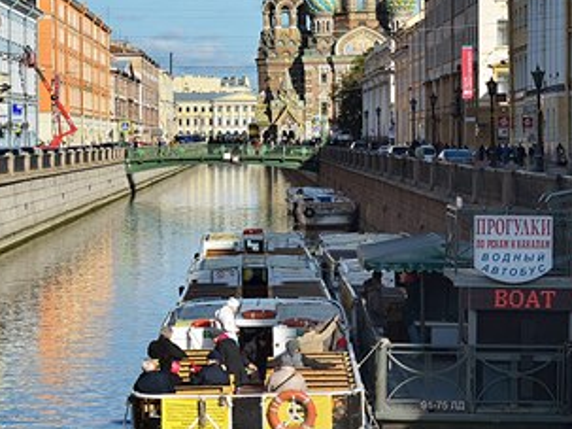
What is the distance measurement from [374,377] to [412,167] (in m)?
41.3

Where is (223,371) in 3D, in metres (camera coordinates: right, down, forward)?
(-0.85, 2.14, 27.04)

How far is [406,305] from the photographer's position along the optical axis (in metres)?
33.3

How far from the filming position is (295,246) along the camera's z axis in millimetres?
48745

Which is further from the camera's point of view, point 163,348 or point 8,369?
point 8,369

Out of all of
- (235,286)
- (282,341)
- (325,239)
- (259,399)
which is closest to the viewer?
(259,399)

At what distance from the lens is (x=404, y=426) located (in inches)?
1128

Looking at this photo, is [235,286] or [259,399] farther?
[235,286]

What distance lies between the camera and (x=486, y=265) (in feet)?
97.2

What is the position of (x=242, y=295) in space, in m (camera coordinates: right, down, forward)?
(-0.86, 1.61, 39.23)

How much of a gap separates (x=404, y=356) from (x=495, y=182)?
17259mm

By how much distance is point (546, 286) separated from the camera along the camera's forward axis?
96.4ft

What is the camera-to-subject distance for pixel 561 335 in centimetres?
2921

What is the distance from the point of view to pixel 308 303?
3247cm

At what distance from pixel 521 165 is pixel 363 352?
4001cm

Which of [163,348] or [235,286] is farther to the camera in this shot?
[235,286]

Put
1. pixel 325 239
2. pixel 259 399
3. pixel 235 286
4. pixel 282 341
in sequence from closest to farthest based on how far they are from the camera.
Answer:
1. pixel 259 399
2. pixel 282 341
3. pixel 235 286
4. pixel 325 239

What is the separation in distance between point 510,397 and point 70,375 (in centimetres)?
1250

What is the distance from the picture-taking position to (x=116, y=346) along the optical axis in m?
43.6

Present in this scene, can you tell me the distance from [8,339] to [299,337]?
16.3 m

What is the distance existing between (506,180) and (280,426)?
61.8 feet

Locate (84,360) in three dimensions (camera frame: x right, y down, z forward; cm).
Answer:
(-419, 302, 4112)

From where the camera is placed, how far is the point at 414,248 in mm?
32478
